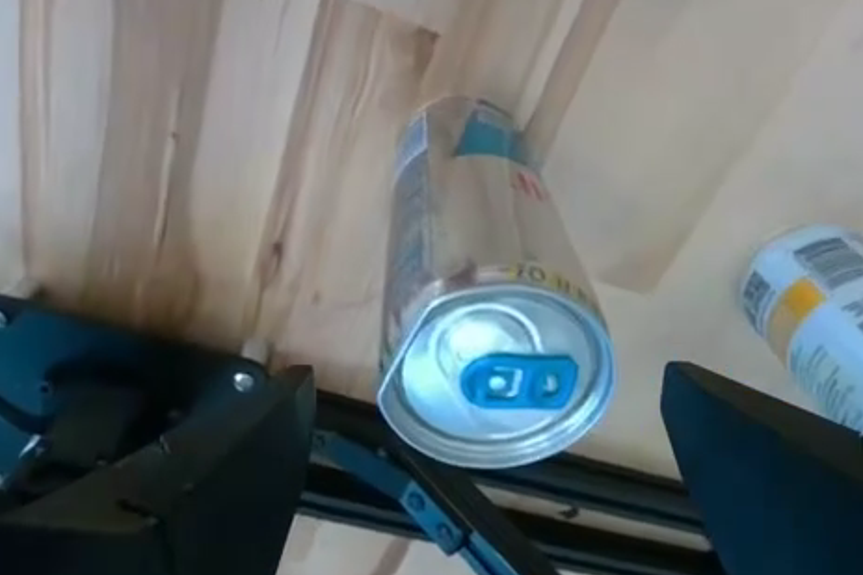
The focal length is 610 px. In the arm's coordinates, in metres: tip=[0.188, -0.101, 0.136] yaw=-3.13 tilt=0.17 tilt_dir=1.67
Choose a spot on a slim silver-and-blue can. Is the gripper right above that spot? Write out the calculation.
Slim silver-and-blue can: pixel (464, 209)
Spot straight below the gripper: (486, 334)
Error right in the picture ≈ -0.003 m
Error up in the picture ≈ 0.016 m
Picture right, in the arm's axes = (cos(yaw), sin(yaw)) = (cos(-3.13), sin(-3.13)) = (-1.000, -0.012)
Picture up, in the arm's axes = (-sin(yaw), cos(yaw)) = (0.012, -1.000)
Move = error right · picture right + error up · picture up = -0.003 · (-1.000, -0.012) + 0.016 · (0.012, -1.000) = (0.003, -0.016) m
Goal = tip + move = (0.188, -0.101) + (0.003, -0.016) = (0.191, -0.117) m
Distance to move = √(0.003² + (-0.016)²) = 0.016 m
Lined up (within 0.02 m)? 0.016 < 0.02, so yes
